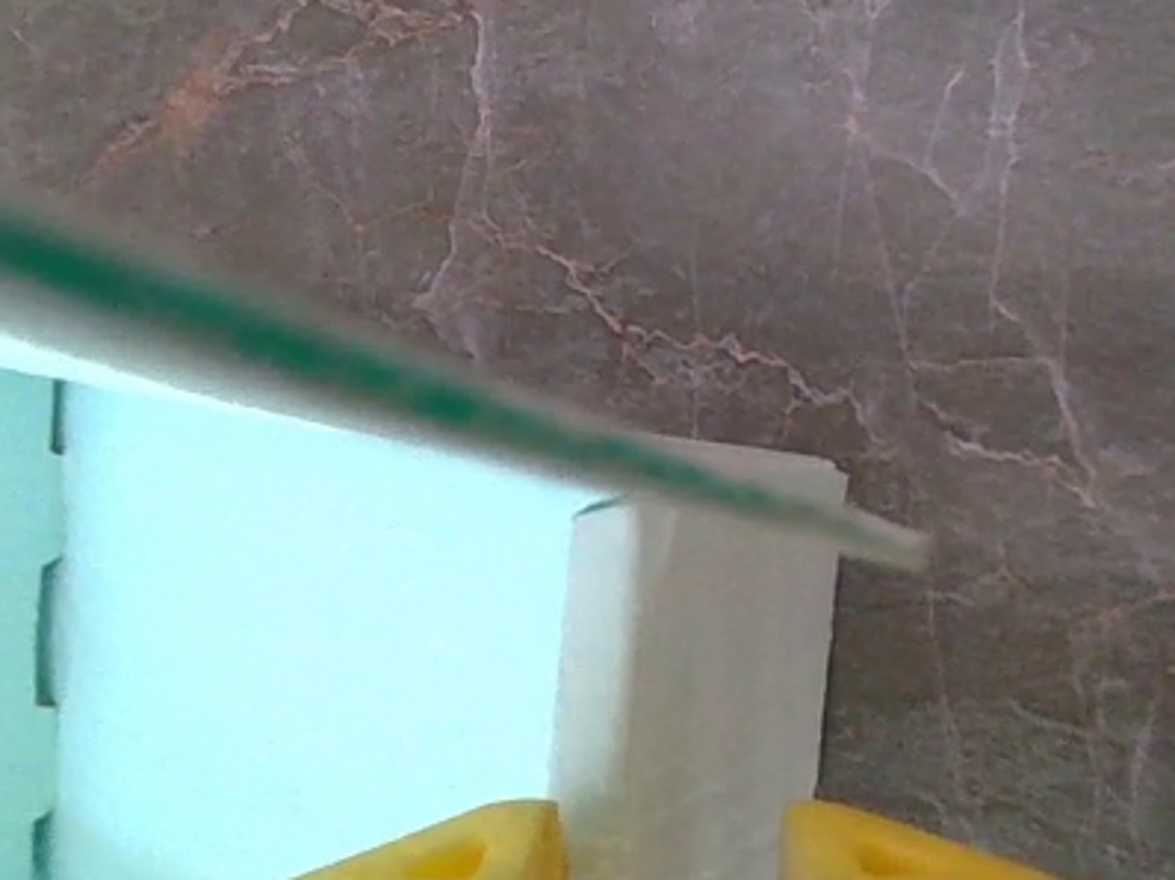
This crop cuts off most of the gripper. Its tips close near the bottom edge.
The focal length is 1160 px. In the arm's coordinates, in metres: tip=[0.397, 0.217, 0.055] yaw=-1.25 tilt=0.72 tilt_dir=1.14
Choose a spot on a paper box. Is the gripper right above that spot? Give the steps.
Paper box: pixel (190, 592)
Going straight down, the gripper lands at: (749, 814)
Error right in the picture ≈ -0.110 m
Error up in the picture ≈ 0.009 m
Picture right, in the arm's axes = (cos(yaw), sin(yaw)) = (cos(-1.25), sin(-1.25)) = (0.315, -0.949)
Picture up, in the arm's axes = (-sin(yaw), cos(yaw)) = (0.949, 0.315)
Move = error right · picture right + error up · picture up = -0.110 · (0.315, -0.949) + 0.009 · (0.949, 0.315) = (-0.026, 0.107) m
Target = tip + move = (0.397, 0.217) + (-0.026, 0.107) = (0.371, 0.324) m
Distance to move = √((-0.026)² + 0.107²) = 0.110 m
Lined up (within 0.02 m)? 0.110 ≥ 0.02, so no
